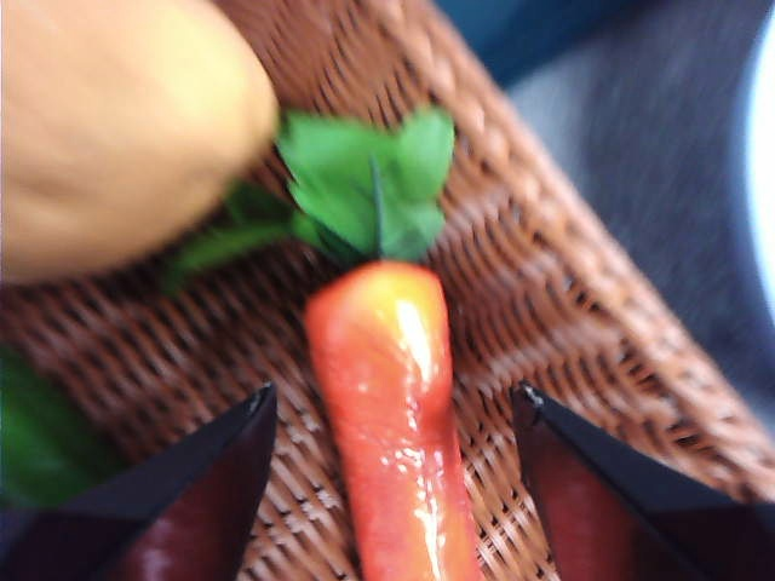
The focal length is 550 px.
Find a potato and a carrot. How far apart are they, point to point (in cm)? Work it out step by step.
Potato: at (122, 122), depth ≈ 11.6 cm
Carrot: at (388, 413), depth ≈ 11.3 cm
Offset in the image plane ≈ 8.2 cm
Depth offset = 11.6 − 11.3 = 0.3 cm
Total distance = √(offset in the image plane² + depth offset²) = √(8.2² + 0.3²) = 8.2 cm
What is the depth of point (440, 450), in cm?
9.6
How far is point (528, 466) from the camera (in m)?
0.10
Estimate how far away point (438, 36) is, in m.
0.14
